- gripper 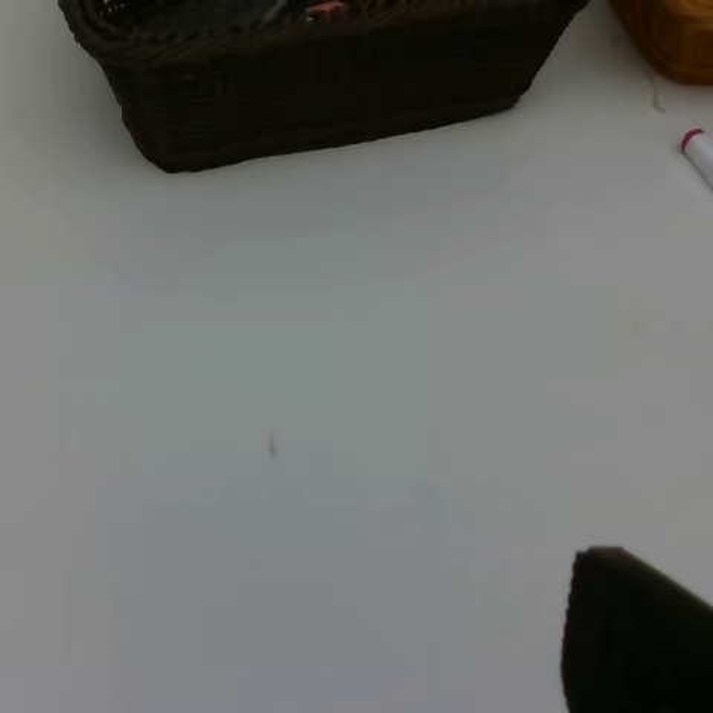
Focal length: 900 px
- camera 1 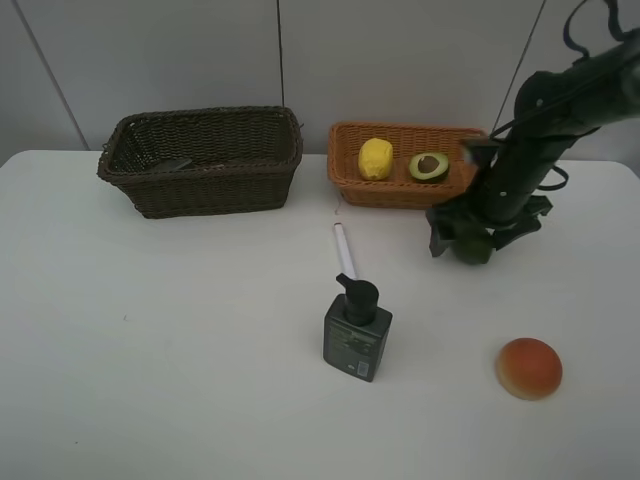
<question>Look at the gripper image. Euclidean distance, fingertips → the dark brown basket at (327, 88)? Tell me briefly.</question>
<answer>I estimate 39.9 centimeters.</answer>
